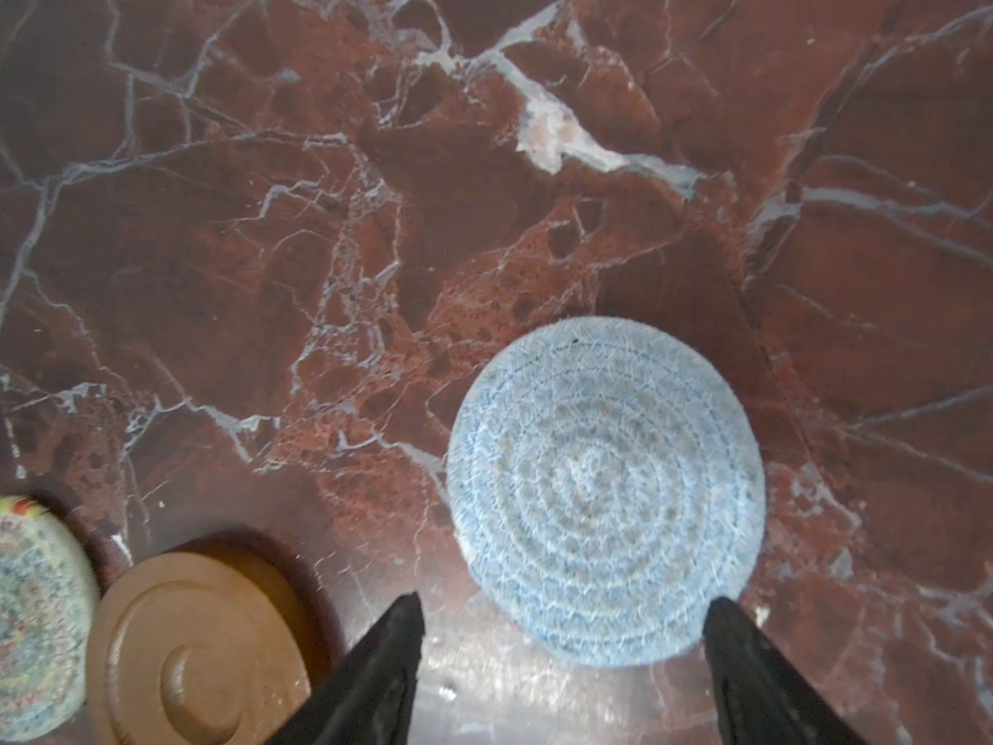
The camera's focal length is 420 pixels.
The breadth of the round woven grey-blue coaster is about 11 cm.
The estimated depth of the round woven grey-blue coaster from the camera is 14 cm.
